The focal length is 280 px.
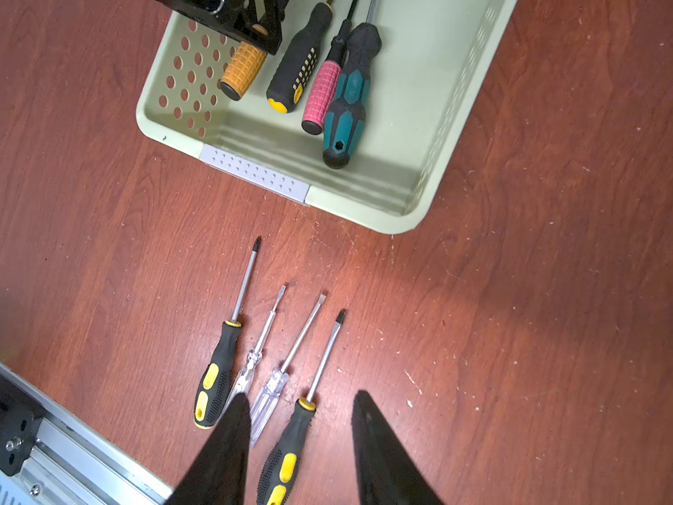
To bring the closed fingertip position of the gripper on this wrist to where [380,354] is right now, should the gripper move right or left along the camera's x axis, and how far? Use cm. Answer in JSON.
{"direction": "right", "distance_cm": 4.6}

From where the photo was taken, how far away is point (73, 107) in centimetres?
29.6

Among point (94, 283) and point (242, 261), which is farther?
point (94, 283)

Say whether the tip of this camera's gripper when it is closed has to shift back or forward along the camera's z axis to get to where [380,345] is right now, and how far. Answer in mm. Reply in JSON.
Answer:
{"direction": "forward", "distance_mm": 139}

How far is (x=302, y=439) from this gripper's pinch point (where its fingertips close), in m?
0.158

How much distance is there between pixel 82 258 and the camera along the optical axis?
0.278 meters

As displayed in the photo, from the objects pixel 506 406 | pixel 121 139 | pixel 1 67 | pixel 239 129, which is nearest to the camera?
pixel 506 406

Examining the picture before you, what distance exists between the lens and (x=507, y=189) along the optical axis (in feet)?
0.750

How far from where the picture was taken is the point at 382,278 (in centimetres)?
23.6

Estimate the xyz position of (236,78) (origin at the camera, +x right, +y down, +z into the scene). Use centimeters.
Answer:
(-8.5, -13.8, 22.8)

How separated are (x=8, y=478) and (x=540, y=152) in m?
0.588

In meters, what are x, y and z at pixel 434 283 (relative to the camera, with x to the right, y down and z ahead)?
(0.074, 0.022, 0.230)

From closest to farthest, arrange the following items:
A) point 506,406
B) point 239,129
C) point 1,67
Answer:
point 506,406 < point 239,129 < point 1,67

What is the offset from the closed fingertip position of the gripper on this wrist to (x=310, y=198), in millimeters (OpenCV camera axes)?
(-5, -79, 71)

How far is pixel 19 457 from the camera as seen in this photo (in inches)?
10.32

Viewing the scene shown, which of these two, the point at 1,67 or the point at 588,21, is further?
the point at 1,67

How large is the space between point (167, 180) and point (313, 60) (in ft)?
0.582

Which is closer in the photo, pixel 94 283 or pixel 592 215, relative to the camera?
pixel 592 215

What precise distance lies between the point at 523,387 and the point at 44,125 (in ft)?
1.782

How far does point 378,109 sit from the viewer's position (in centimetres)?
24.4

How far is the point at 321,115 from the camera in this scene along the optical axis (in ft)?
0.768

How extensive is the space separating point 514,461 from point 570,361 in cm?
7.6

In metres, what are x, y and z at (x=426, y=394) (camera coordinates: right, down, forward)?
(0.066, 0.101, 0.227)

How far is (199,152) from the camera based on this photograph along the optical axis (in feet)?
0.581

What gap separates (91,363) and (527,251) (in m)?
0.410

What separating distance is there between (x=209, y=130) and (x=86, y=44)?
22.4 cm

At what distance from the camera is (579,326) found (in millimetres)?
217
